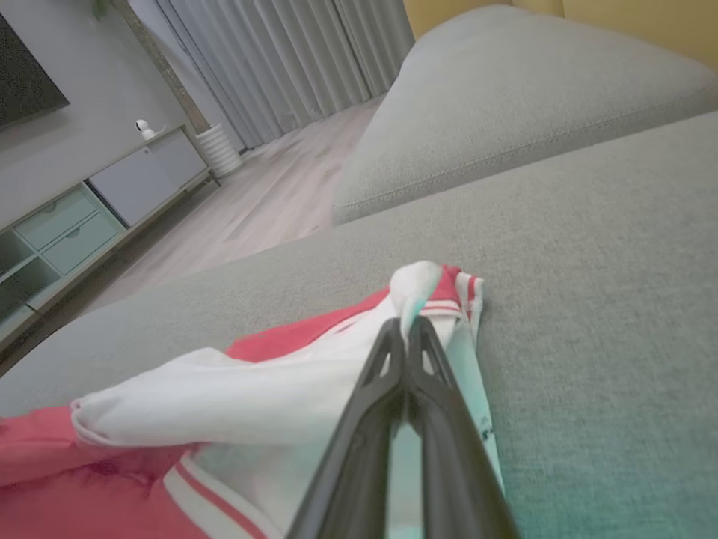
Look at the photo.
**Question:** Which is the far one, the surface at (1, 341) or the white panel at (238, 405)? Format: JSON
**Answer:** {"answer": "surface at (1, 341)"}

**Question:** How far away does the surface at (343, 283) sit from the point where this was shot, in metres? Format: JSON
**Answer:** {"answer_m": 0.259}

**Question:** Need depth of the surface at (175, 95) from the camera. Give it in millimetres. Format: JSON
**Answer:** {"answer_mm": 3093}

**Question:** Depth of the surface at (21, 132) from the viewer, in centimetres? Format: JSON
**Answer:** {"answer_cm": 221.4}

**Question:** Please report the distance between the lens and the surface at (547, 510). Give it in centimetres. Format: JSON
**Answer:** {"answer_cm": 10.2}

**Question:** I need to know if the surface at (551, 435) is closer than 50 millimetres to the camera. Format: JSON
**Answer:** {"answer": false}

